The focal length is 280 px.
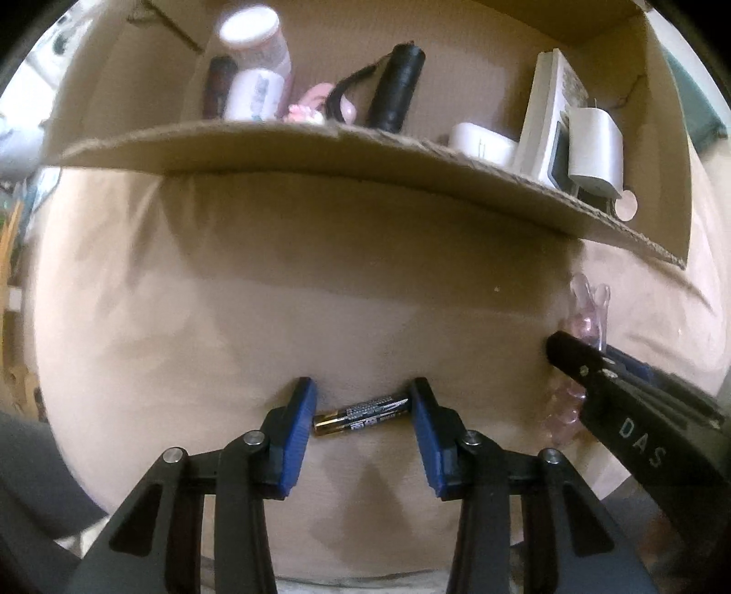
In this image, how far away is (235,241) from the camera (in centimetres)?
13.0

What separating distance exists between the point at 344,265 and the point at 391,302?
0.094ft

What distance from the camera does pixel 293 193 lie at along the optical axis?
0.442ft

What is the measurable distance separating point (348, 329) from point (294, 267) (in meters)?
0.039

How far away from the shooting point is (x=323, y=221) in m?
0.135

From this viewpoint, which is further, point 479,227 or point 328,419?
point 479,227

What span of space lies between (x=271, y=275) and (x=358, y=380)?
6.5cm

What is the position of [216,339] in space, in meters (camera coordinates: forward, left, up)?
(0.124, 0.071, -0.014)

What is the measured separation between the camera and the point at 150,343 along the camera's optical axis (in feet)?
0.393

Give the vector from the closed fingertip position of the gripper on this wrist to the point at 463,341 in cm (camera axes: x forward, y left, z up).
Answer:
(0.3, -5.0, 2.0)

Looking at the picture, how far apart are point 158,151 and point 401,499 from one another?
18.6cm

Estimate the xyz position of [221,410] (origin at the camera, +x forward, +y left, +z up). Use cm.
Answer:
(12.0, 6.9, -4.9)

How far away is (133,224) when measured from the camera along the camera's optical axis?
0.412 feet

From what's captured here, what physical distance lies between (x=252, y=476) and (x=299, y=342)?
0.239 feet

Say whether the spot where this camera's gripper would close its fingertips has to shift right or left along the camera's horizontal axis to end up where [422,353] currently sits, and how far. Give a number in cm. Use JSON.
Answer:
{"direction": "right", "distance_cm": 2.9}

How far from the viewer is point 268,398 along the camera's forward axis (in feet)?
0.403

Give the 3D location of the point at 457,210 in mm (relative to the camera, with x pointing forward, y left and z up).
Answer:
(140, -52, 54)

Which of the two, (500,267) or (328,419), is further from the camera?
(500,267)

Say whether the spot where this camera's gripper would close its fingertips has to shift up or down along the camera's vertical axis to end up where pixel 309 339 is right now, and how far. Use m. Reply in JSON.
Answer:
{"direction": "up", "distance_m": 0.022}

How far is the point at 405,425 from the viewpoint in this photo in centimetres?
12.7

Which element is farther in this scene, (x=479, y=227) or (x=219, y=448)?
(x=479, y=227)

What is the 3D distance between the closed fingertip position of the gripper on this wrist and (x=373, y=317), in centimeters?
3.2

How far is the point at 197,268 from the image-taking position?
127 millimetres

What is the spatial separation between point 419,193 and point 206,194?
11.9 centimetres

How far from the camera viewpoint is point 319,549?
11.3cm
